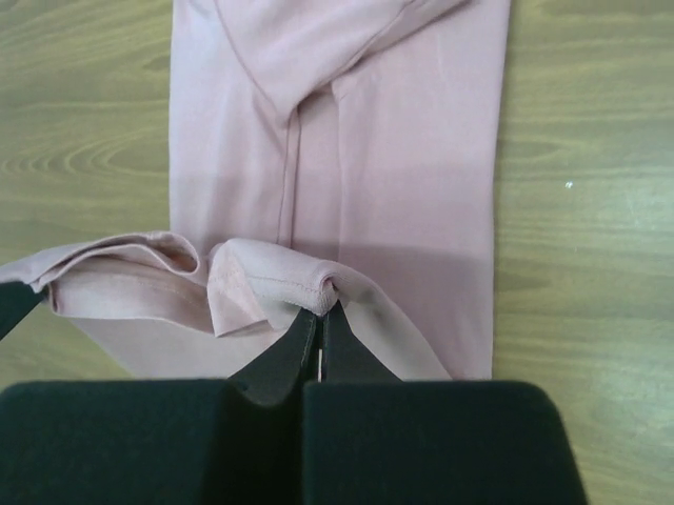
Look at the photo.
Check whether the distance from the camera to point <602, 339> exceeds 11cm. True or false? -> true
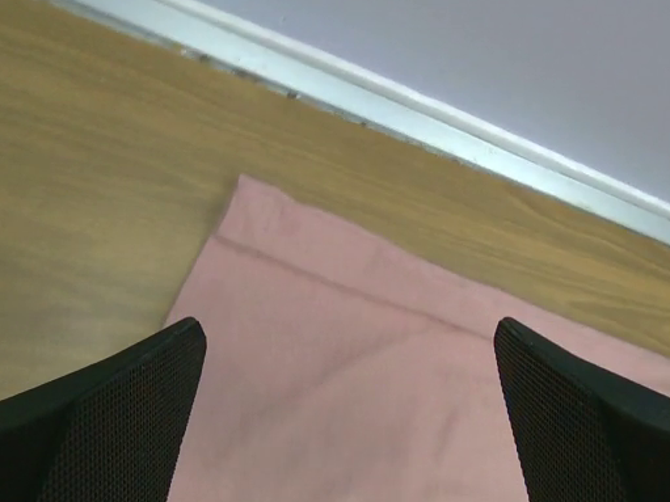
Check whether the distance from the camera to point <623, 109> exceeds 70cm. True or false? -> false
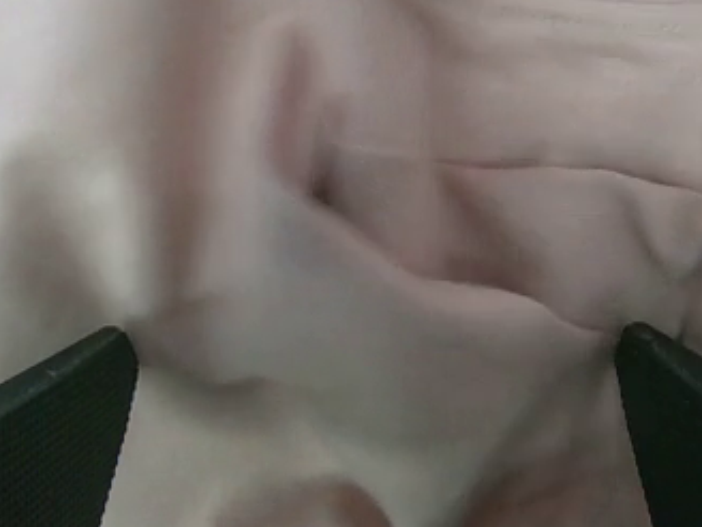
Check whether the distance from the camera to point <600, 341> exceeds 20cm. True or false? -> false
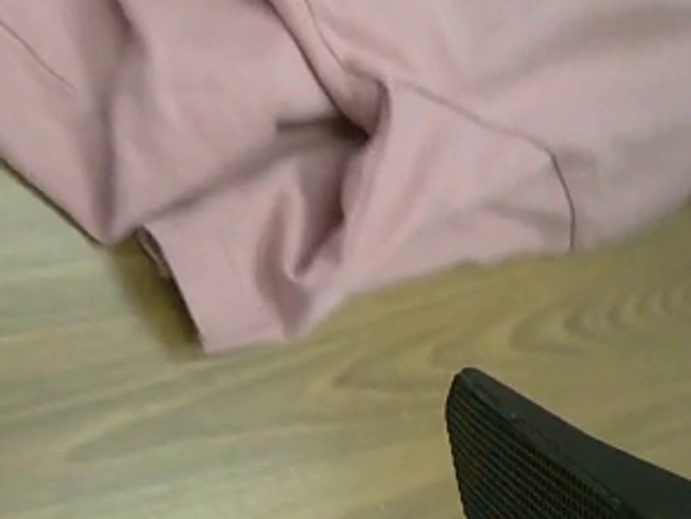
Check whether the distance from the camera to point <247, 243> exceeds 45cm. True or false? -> false
